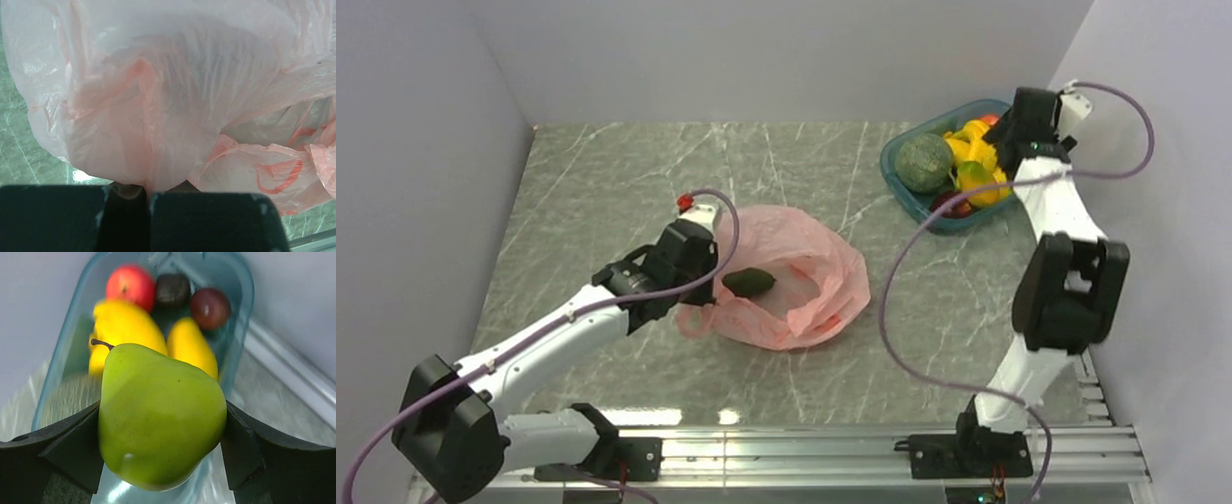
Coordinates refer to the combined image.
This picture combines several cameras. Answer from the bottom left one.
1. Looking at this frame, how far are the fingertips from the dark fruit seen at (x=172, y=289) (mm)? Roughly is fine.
206
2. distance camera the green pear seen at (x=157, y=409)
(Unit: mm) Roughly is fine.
95
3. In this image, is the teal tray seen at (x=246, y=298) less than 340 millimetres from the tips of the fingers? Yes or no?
yes
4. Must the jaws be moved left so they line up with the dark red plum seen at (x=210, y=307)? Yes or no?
no
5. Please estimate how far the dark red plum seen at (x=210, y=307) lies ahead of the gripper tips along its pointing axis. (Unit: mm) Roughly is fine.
169
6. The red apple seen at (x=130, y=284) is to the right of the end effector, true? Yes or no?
no
